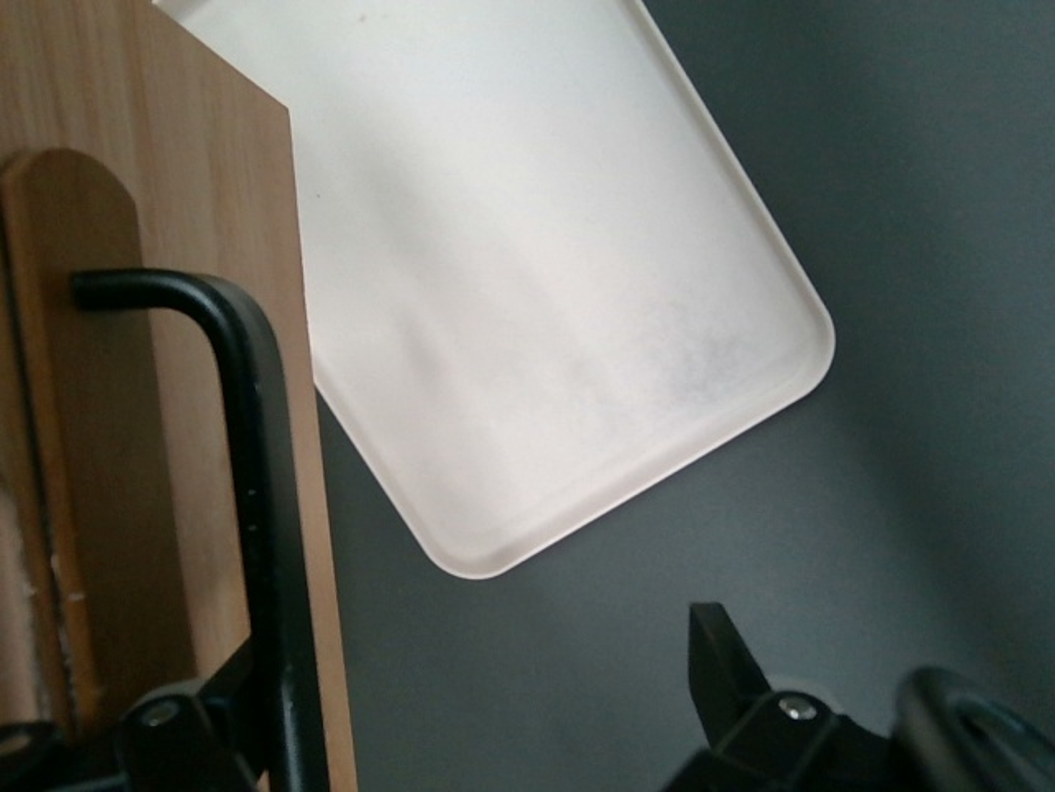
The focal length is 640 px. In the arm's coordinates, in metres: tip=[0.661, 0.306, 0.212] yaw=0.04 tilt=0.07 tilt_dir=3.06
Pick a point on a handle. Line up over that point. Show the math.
Handle: at (264, 497)
Going straight down, the gripper lands at: (547, 440)
Error right in the image ≈ -0.032 m
Error up in the image ≈ 0.042 m, after correcting for the viewing angle (in raw pixels, the point is below the landing spot)
Image right, in the arm's axes = (cos(yaw), sin(yaw)) = (cos(0.04), sin(0.04)) = (0.999, 0.040)
Image up, in the arm's axes = (-sin(yaw), cos(yaw)) = (-0.040, 0.999)
Move = error right × image right + error up × image up = -0.032 × (0.999, 0.040) + 0.042 × (-0.040, 0.999) = (-0.034, 0.041) m
Goal = tip + move = (0.661, 0.306) + (-0.034, 0.041) = (0.627, 0.347) m
Distance to move = √((-0.034)² + 0.041²) = 0.053 m
Already lined up (within 0.02 m)? 0.053 ≥ 0.02, so no
